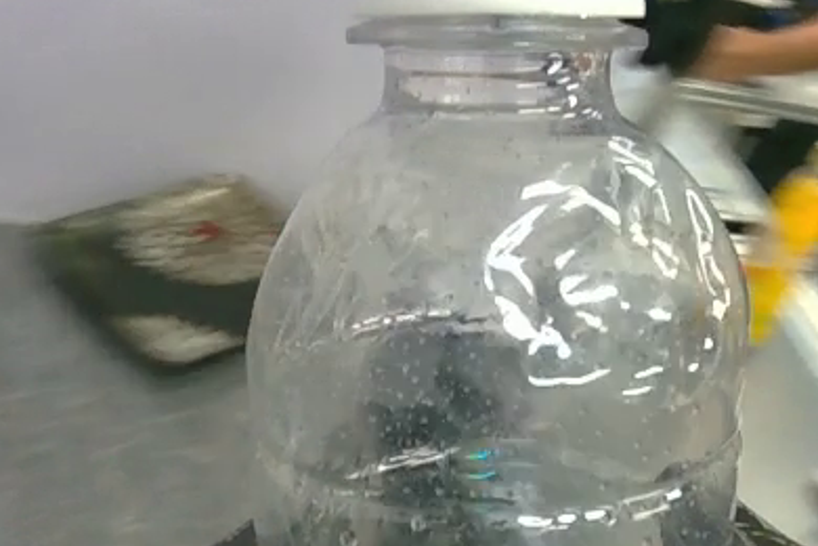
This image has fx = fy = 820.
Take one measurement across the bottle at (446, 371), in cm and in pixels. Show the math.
Actual size ≈ 5.4 cm
Edge pixels: (250, 371), (741, 371)
Size in pixels = 741 - 250 = 491 px
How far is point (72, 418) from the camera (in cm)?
56.6
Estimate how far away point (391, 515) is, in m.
0.079
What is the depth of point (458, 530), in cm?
7.8
